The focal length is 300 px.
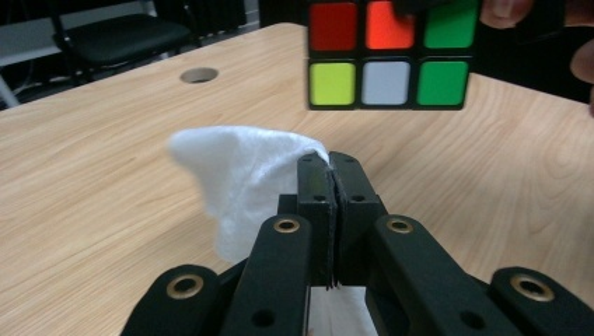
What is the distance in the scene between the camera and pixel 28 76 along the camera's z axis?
1.581 metres

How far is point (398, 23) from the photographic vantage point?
0.316 ft

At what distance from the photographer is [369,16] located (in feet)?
0.318

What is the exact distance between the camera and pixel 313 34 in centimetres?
10.2

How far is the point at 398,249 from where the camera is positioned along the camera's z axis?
0.206 ft

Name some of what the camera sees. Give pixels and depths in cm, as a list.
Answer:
- white wipe (241, 174): 14.3 cm

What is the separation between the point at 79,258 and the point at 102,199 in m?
0.053

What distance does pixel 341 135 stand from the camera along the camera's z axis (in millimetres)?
295

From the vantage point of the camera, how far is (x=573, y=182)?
0.790 ft

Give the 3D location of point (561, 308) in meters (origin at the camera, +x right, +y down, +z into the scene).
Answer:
(0.044, 0.023, 0.050)

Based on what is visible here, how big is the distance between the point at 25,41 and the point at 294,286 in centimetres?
187.6

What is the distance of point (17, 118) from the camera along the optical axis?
1.061ft

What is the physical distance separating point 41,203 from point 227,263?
161 mm

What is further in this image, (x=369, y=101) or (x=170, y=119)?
(x=170, y=119)

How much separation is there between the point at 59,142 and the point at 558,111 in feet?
1.684

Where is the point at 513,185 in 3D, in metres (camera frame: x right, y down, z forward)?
(0.174, 0.014, 0.240)

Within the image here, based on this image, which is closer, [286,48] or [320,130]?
[320,130]

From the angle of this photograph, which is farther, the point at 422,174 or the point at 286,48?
the point at 286,48
